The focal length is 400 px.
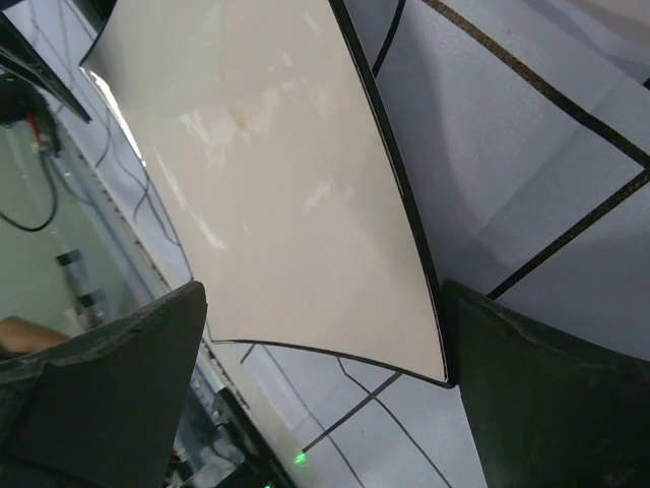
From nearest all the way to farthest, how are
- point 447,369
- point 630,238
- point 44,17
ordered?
point 630,238
point 447,369
point 44,17

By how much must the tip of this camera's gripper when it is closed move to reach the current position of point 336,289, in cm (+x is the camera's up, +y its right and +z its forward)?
(-0.5, 0.6, 3.9)

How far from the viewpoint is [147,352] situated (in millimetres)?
100

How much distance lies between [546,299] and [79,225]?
0.71 m

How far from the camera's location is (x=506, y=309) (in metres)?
0.11

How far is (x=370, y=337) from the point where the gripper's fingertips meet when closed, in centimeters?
4.8

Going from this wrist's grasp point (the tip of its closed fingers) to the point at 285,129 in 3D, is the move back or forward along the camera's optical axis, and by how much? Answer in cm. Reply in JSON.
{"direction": "forward", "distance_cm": 2.0}

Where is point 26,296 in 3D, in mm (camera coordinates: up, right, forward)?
(-192, -1105, 1439)

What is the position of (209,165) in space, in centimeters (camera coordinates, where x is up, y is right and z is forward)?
(4.5, -6.8, 22.6)

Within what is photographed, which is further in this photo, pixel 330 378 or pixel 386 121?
pixel 330 378

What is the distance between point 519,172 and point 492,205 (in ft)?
0.04

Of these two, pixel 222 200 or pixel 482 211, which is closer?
pixel 482 211

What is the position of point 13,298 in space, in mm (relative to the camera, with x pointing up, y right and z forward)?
(-198, -1143, 1427)

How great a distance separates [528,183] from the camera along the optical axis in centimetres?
11.3

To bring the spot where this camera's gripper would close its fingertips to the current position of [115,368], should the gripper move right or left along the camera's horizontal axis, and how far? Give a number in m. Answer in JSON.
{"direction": "left", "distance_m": 0.044}

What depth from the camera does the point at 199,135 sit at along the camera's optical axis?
0.727ft

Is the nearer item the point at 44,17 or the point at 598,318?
the point at 598,318

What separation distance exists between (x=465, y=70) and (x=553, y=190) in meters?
0.04

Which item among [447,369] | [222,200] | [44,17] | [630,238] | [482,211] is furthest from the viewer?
[44,17]

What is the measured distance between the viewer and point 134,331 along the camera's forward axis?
0.313 ft

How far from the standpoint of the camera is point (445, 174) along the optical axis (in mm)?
132

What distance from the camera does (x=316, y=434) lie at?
28.3 cm

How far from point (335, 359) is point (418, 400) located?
0.183 feet

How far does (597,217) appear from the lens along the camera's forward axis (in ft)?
0.34

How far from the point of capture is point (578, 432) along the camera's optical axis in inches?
2.76

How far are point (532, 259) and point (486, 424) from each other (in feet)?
0.17

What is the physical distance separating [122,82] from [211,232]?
0.11 meters
